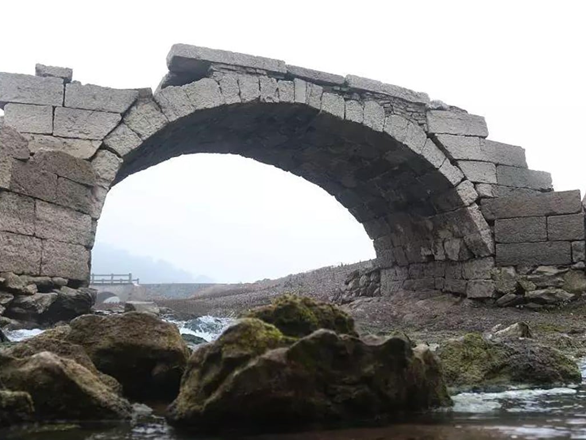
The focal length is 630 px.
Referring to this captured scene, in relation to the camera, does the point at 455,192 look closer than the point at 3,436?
No

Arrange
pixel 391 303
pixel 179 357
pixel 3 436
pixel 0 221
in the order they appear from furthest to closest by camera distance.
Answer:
1. pixel 391 303
2. pixel 0 221
3. pixel 179 357
4. pixel 3 436

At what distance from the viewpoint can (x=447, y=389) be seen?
3.19 meters

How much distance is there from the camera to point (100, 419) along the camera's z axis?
2.60 meters

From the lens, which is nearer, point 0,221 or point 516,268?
point 0,221

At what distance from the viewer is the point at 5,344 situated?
4112 mm

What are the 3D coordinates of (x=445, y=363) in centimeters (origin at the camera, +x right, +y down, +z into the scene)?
(90, 85, 376)

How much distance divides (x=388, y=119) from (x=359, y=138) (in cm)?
48

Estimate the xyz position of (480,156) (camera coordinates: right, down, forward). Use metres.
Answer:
(2.64, -0.90, 9.05)

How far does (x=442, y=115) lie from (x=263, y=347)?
696 cm

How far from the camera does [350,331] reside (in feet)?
9.86

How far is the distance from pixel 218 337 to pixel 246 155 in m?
7.15

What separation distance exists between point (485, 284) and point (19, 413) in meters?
7.48

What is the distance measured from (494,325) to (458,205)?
2.07 m

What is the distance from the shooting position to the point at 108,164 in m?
6.79

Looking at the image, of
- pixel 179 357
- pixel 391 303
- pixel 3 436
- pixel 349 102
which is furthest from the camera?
pixel 391 303

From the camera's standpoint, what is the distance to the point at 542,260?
8671 millimetres

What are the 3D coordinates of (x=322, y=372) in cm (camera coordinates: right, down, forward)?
(12, 61, 253)

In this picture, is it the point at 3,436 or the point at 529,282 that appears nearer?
the point at 3,436

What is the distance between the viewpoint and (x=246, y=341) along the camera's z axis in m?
2.61

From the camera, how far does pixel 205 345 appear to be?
2716mm

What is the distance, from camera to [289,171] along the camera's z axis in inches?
408

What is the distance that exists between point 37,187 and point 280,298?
412 cm
